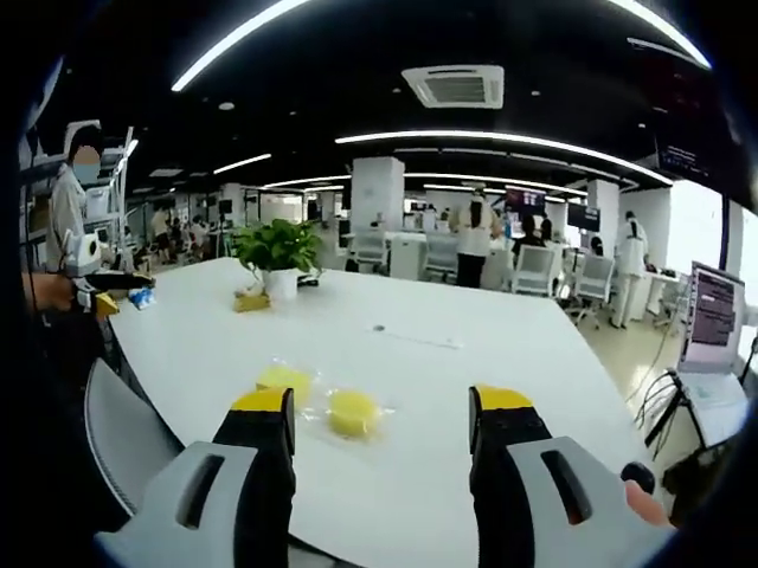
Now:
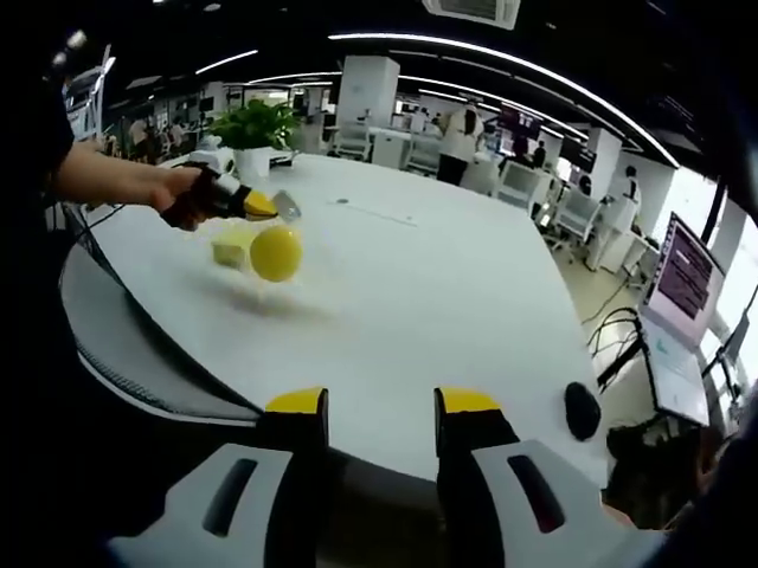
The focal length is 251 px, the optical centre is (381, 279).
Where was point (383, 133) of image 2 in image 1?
[398, 237]
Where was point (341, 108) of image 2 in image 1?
[354, 213]
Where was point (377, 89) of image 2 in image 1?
[386, 190]
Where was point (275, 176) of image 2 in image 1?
[303, 298]
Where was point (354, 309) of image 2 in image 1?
[416, 454]
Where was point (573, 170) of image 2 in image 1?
[582, 235]
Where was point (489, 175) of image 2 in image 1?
[506, 264]
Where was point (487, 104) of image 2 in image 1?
[490, 188]
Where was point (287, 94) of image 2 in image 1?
[300, 199]
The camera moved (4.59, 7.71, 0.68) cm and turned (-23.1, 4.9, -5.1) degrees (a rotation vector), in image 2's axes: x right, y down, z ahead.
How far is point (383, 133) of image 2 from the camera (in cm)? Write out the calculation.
In image 1: (398, 237)
Lens distortion: too large to triangulate
Depth ≈ 283.1 cm
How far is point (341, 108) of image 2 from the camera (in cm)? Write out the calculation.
In image 1: (354, 213)
Lens distortion: too large to triangulate
Depth ≈ 454.1 cm
